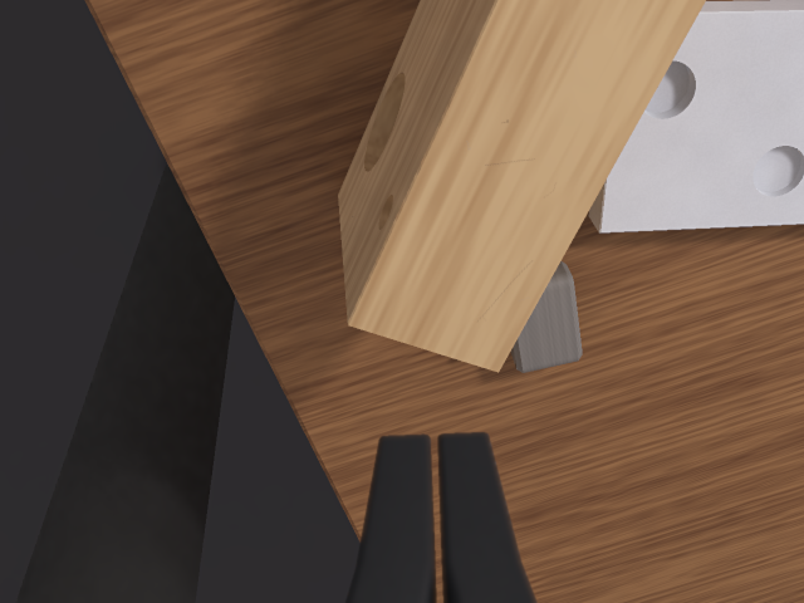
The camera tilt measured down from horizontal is 59 degrees.
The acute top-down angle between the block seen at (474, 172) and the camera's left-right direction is 67 degrees.
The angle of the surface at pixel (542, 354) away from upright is 90 degrees.
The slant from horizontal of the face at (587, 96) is 0 degrees.
